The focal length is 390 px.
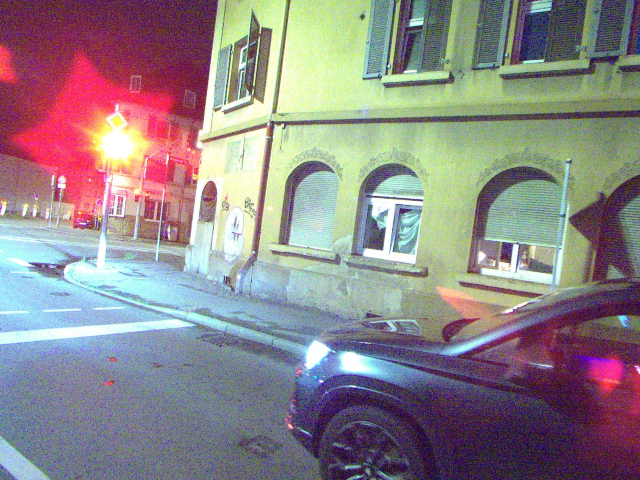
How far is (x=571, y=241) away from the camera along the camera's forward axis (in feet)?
19.5

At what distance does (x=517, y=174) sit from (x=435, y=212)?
1476mm

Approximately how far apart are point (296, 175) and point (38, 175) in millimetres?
79005

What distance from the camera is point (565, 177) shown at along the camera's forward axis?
6.04m

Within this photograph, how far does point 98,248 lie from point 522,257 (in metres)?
17.3

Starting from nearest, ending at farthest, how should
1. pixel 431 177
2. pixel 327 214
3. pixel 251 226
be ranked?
pixel 431 177 → pixel 327 214 → pixel 251 226

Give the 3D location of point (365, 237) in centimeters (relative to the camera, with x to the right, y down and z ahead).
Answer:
(94, -4, 809)

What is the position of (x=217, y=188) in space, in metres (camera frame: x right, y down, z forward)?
(-2.84, -1.38, 11.12)

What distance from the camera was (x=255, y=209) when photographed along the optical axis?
30.5ft

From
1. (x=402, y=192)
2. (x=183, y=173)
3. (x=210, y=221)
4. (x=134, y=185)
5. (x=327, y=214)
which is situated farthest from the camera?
(x=183, y=173)

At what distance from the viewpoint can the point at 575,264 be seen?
5.91m

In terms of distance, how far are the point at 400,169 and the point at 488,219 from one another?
6.16ft

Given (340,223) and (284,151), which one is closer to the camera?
(340,223)

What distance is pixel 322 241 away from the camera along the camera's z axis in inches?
331

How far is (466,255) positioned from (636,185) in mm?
2637

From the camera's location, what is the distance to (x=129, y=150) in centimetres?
3077

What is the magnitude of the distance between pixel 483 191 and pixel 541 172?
0.93 meters

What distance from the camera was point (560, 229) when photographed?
18.2 ft

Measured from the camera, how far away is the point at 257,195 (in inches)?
368

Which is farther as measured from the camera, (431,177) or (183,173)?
(183,173)

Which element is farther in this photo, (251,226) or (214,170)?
(214,170)

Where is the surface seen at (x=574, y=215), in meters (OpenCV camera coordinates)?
(3.93, -0.37, 5.96)

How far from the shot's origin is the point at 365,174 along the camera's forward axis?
25.4ft
